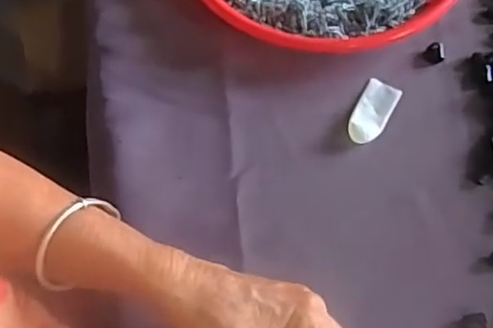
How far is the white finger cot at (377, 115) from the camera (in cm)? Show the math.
Opposite edges: (387, 84), (355, 144)
Physical size ≈ 5.1 cm
Apparent size = sqrt((387 - 355)^2 + (144 - 84)^2) = 68 px
Focal length ≈ 600 px
Distance from the camera = focal length * physical size / apparent size = 600 * 5.1 / 68 = 45.0 cm
